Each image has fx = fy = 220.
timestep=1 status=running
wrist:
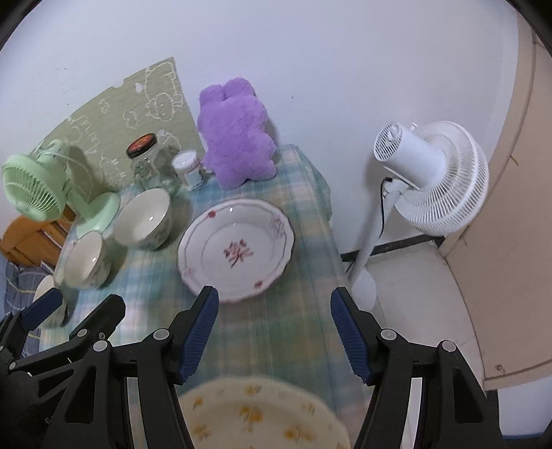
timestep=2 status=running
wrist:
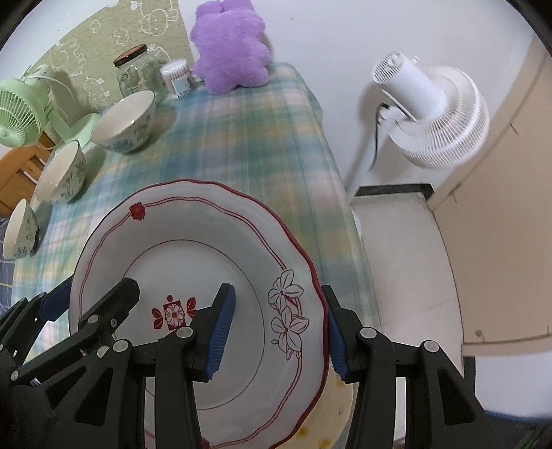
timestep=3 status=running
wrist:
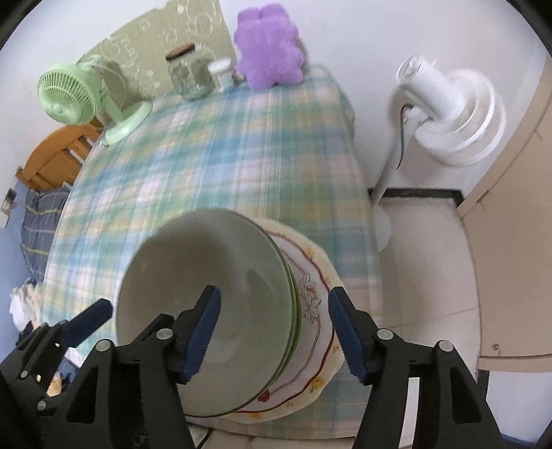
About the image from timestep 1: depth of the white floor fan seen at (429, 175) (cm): 38.6
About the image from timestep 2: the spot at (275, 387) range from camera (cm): 8.8
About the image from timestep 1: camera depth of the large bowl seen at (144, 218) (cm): 37.2
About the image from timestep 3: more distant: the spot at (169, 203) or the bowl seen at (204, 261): spot at (169, 203)
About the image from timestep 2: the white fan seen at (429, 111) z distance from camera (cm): 34.0
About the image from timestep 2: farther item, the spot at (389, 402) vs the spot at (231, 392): spot at (231, 392)
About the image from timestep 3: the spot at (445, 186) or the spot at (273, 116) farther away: spot at (445, 186)
